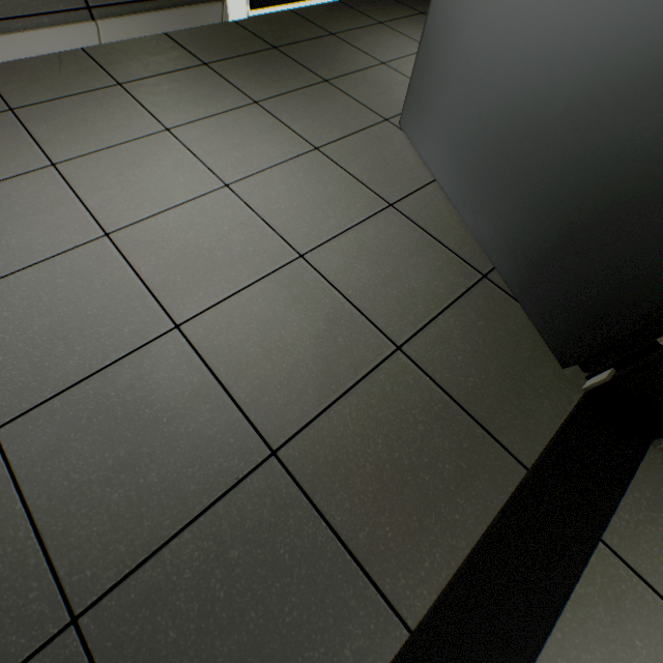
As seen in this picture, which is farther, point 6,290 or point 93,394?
point 6,290

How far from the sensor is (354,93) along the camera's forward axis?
1.93 meters

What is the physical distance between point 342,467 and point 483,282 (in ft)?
2.85

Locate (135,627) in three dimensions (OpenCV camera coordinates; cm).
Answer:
(-40, 61, 68)

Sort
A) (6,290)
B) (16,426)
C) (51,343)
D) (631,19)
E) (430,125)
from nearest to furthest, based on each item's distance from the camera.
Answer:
(631,19) → (16,426) → (51,343) → (6,290) → (430,125)

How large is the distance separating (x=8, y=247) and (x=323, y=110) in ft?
5.09

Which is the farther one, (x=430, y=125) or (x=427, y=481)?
(x=430, y=125)

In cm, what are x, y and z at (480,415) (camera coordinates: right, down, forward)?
(44, 25, 99)

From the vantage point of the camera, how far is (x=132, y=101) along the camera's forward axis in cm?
167

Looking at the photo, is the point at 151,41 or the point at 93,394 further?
the point at 151,41

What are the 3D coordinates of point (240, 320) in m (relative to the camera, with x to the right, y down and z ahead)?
(-0.29, -0.04, 1.08)

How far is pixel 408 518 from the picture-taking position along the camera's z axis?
2.72 ft

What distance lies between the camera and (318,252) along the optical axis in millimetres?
1263

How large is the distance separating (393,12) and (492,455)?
3.42m

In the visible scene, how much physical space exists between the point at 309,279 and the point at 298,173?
612 millimetres

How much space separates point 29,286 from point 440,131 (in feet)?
5.40

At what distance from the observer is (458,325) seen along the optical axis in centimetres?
115

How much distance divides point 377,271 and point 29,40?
226 cm

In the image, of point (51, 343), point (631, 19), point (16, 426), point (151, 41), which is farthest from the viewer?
point (151, 41)

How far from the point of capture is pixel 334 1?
8.82ft

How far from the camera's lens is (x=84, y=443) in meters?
0.85

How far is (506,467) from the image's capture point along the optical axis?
917 mm

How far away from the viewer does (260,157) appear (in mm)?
1529
